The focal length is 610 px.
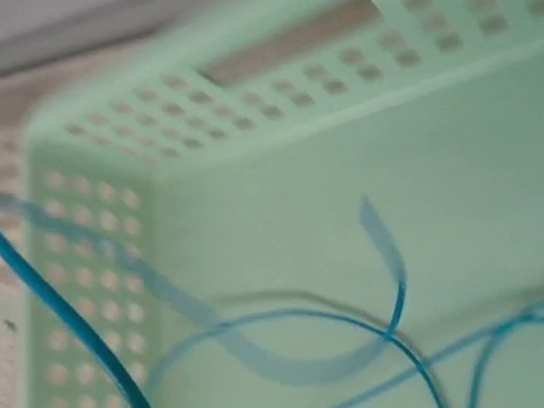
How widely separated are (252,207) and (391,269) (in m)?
0.074

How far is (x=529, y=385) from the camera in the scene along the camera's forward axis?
0.685ft

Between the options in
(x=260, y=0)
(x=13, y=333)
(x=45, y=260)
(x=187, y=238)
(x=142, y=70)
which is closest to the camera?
(x=260, y=0)

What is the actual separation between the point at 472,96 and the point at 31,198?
18.3cm

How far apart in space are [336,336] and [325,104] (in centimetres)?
9.5

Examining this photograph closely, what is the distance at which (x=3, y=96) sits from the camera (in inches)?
17.25

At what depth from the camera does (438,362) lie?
0.227 m

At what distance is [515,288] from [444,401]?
0.154 ft

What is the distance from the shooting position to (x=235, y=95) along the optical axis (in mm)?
250

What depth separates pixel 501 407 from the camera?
0.695ft

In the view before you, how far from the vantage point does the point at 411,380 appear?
230mm

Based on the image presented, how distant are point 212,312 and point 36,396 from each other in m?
0.091

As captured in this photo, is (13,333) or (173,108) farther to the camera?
(13,333)

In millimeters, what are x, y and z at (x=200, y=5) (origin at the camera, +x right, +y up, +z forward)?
(-41, 111, 355)

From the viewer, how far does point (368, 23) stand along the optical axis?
21.7 centimetres

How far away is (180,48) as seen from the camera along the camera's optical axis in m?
0.222

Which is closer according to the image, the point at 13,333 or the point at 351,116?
the point at 351,116

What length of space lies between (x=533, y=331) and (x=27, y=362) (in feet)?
0.625

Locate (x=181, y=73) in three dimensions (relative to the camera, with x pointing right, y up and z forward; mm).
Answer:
(-35, 49, 234)

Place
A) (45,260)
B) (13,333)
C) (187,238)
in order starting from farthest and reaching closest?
(13,333)
(187,238)
(45,260)

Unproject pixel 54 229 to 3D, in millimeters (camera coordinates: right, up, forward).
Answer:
(-97, -11, 263)

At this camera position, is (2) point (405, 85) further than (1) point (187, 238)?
No

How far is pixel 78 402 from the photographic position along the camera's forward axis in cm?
24.9
